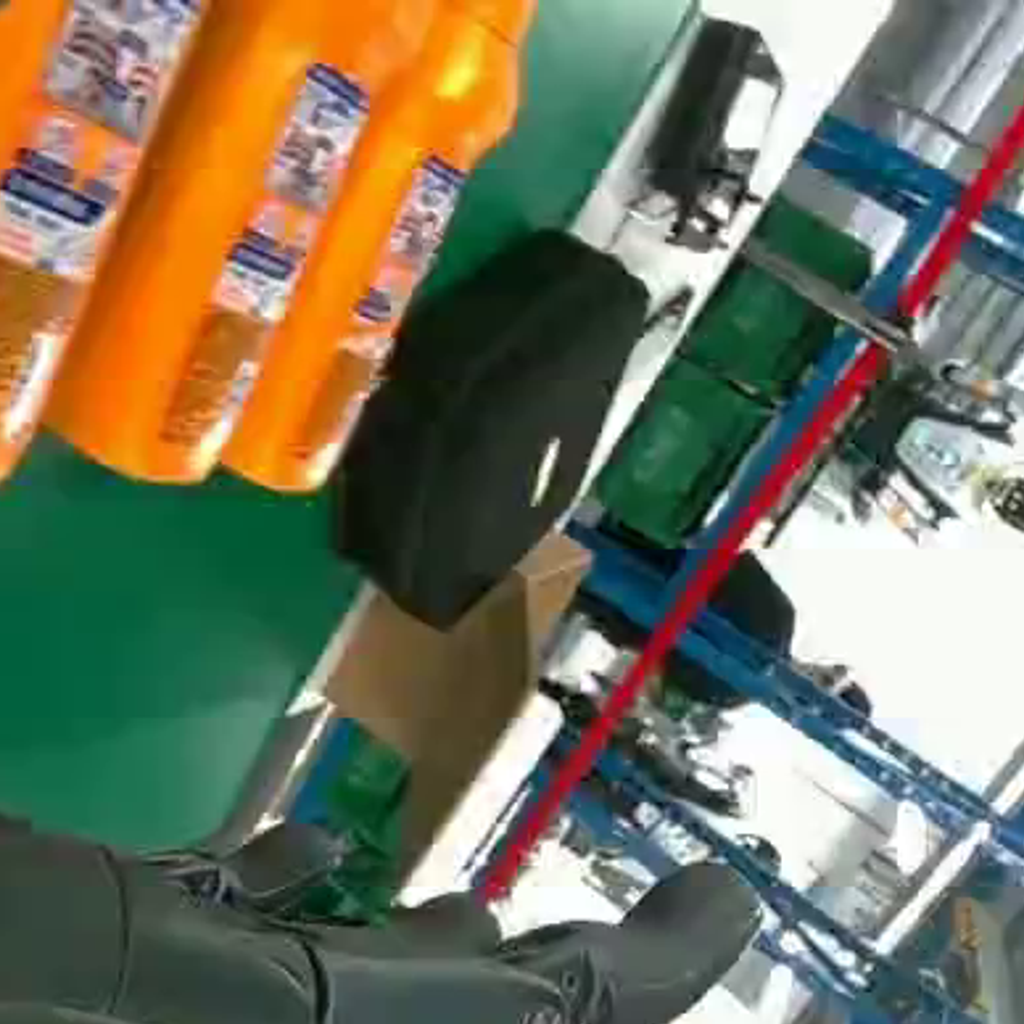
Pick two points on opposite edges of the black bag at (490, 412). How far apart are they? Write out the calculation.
Physical span ≈ 29.2 cm
Edge pixels: (399, 602), (574, 239)
Apparent span = √((574 − 399)² + (602 − 239)²) = 403 px
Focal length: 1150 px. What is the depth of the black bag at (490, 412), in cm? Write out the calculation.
Distance from the camera = focal length × physical span ÷ apparent span = 1150 × 29.2 ÷ 403 = 83.3 cm
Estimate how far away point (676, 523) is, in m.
2.996
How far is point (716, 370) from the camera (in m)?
2.818
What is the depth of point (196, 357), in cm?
46.7
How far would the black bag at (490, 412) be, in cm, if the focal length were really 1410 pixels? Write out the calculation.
Distance from the camera = focal length × physical span ÷ apparent span = 1410 × 29.2 ÷ 403 = 102.2 cm
